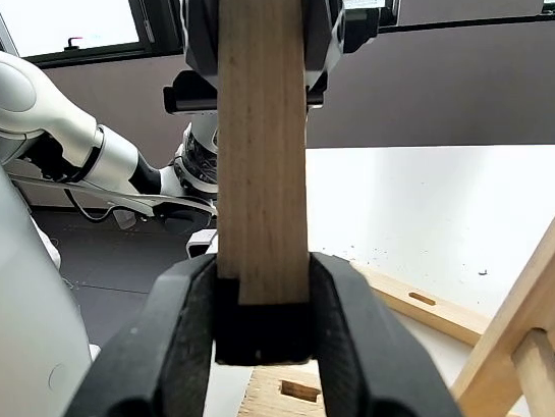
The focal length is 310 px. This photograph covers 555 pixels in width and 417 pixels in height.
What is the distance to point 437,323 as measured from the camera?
345 millimetres

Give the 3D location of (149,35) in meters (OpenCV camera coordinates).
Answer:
(-0.584, -0.782, 1.494)

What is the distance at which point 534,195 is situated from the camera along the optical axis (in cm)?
56.0

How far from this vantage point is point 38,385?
0.210 meters

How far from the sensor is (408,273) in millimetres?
431

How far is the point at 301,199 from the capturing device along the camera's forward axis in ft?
0.324

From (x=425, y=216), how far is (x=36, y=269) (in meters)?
0.539

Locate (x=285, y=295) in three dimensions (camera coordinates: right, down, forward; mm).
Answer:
(2, 27, 92)

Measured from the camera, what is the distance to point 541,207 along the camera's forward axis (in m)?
0.528

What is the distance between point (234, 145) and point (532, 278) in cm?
19.5

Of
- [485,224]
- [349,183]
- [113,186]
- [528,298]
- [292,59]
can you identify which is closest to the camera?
[292,59]

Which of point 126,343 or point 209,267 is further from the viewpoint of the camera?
point 209,267

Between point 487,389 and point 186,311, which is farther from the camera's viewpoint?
point 487,389

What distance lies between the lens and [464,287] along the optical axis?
40.1 centimetres

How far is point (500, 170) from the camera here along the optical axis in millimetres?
647

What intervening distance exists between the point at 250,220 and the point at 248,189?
0.010m

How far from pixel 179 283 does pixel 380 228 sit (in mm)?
493

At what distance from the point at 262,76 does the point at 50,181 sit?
0.314 meters

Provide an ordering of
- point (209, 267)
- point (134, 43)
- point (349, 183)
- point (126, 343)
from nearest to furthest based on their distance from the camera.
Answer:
point (126, 343)
point (209, 267)
point (349, 183)
point (134, 43)

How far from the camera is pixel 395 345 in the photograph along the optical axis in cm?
5.9

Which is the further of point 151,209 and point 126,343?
point 151,209

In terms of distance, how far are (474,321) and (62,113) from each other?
0.476 meters

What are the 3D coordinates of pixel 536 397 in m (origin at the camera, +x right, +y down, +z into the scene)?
(0.151, 0.109, 0.171)
